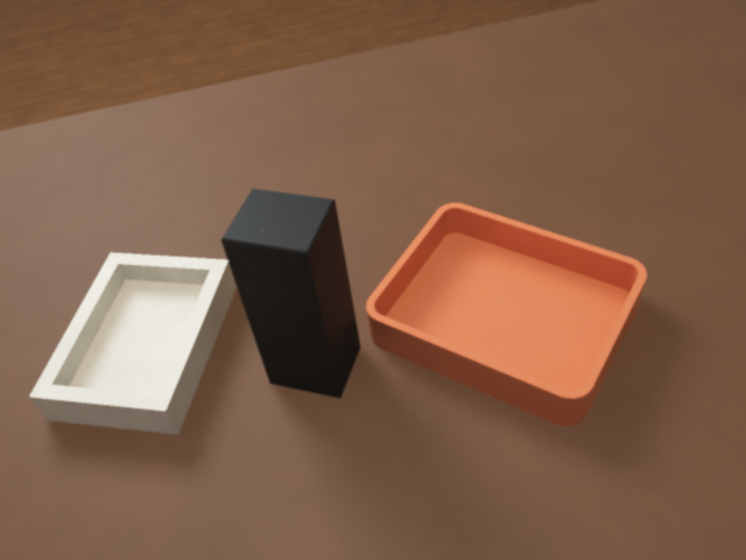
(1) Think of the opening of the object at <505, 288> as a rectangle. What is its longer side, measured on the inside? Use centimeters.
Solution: 11.8
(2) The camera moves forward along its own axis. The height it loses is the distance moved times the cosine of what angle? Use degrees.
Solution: 43
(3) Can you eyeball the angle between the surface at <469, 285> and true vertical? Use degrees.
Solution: 90
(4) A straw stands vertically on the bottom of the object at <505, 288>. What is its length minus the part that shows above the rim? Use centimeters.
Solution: 2.1
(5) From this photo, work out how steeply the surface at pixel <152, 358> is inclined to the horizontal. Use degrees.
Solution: 0
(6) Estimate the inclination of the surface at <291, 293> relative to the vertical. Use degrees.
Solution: 0
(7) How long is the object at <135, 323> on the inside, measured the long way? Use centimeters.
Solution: 8.8
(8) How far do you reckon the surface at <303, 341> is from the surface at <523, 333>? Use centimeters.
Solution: 12.4
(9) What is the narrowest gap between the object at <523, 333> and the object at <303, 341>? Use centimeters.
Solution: 0.7
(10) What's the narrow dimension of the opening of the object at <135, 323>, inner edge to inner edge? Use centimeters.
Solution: 5.9
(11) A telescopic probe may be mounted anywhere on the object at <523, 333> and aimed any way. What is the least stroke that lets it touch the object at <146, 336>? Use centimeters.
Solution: 8.9
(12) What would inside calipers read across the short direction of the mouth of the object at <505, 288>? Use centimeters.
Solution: 9.3
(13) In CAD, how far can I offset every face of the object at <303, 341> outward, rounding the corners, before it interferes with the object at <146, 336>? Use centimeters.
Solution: 4.0
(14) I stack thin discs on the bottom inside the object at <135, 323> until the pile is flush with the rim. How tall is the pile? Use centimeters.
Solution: 1.4
